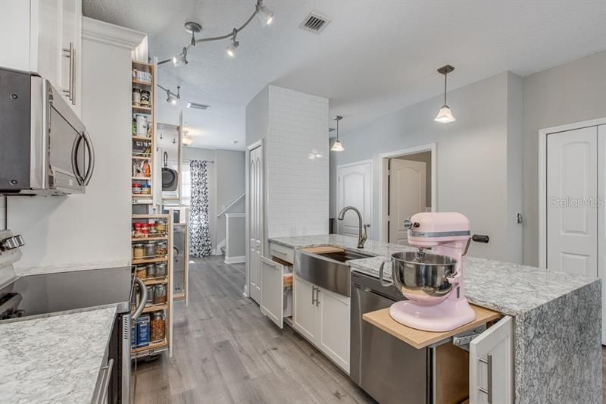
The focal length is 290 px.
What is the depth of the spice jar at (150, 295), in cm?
222.5
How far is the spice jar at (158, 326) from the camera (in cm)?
226.8
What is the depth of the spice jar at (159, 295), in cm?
225.8
